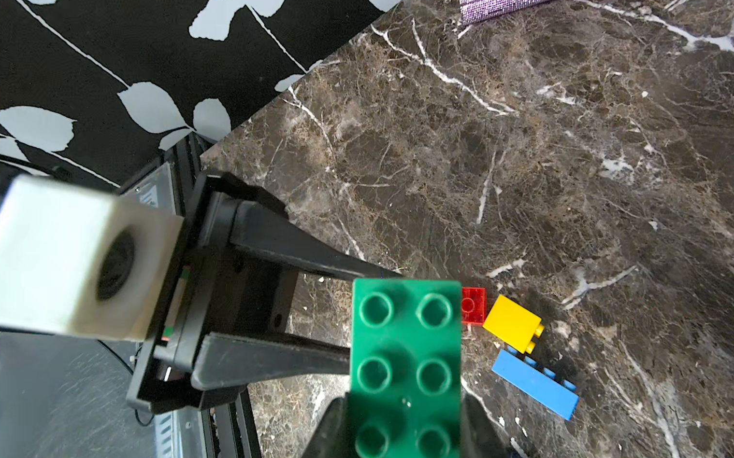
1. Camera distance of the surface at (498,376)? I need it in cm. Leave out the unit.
28.8
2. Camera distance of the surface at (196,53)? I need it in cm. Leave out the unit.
53.0
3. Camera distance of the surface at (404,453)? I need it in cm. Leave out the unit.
8.5
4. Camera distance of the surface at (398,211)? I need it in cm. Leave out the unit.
38.9
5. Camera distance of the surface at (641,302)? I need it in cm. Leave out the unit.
25.8
